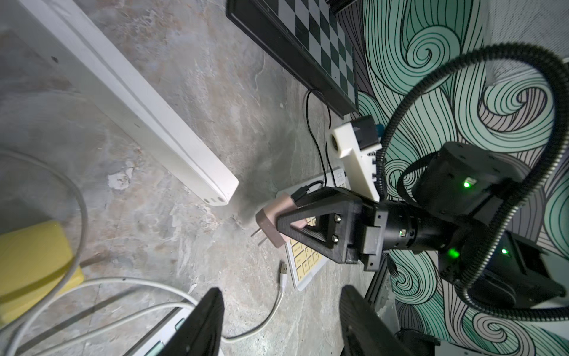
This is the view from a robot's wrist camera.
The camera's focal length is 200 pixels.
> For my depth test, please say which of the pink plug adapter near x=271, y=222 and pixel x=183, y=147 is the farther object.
The more distant is the pink plug adapter near x=271, y=222.
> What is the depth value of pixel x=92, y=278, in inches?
Close to 5.7 inches.
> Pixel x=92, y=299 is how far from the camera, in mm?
The camera is 143 millimetres from pixel x=92, y=299.
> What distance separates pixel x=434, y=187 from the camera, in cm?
Estimated at 20.4 centimetres.
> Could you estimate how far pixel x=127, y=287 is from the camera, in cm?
The depth is 15.8 centimetres.
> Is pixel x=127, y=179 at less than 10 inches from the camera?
yep
